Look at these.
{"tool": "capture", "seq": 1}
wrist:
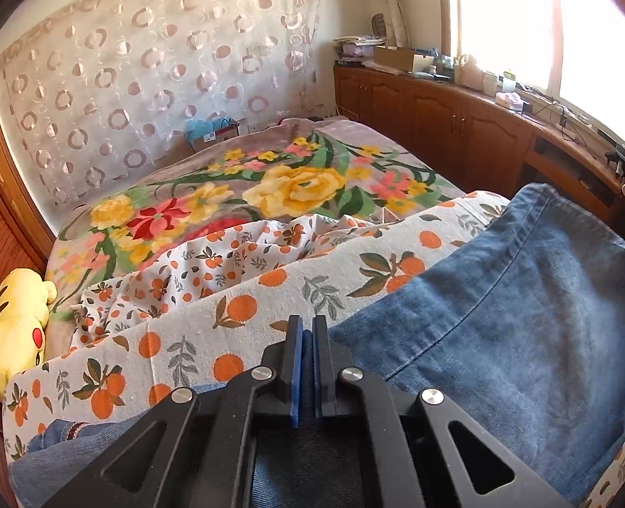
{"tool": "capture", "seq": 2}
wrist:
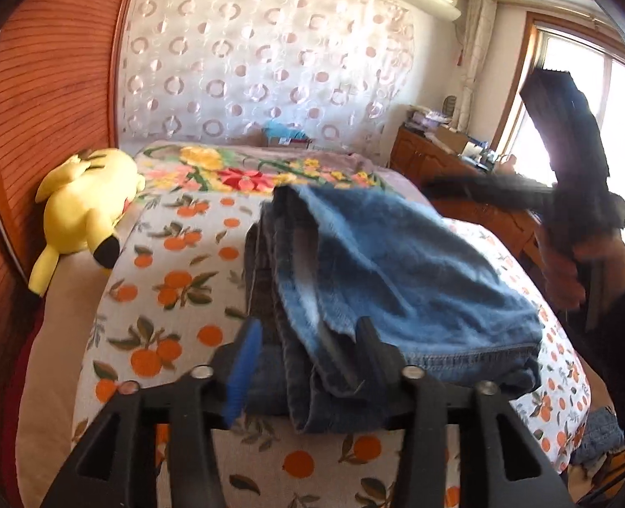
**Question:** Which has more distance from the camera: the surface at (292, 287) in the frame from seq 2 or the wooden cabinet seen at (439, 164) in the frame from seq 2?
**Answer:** The wooden cabinet seen at (439, 164) in the frame from seq 2

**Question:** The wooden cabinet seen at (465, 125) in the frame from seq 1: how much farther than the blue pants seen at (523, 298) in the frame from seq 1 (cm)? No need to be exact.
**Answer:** Approx. 82 cm

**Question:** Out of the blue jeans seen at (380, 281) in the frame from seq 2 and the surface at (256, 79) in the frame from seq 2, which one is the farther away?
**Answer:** The surface at (256, 79) in the frame from seq 2

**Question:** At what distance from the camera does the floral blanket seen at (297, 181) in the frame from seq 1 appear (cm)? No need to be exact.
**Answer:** Approx. 74 cm

